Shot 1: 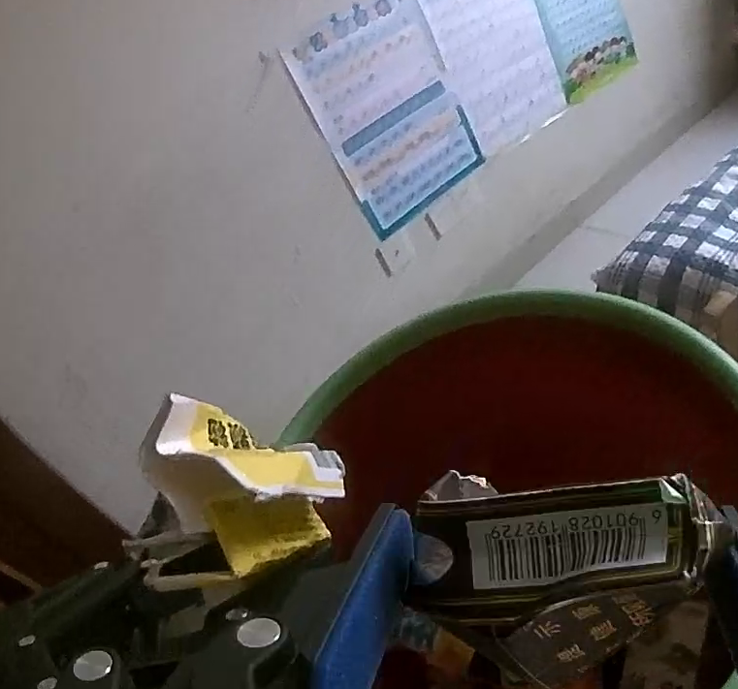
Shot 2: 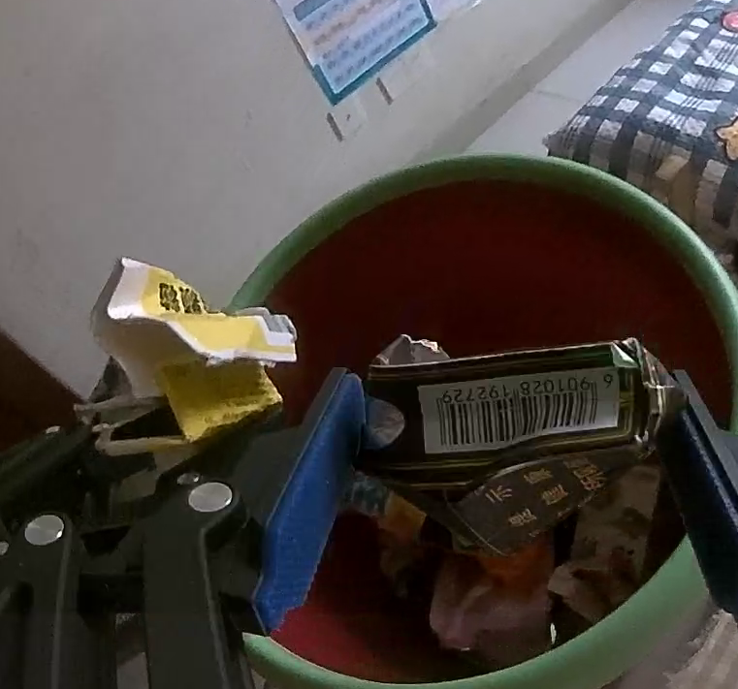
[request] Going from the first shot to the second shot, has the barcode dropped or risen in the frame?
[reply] Risen
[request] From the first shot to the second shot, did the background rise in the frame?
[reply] Yes
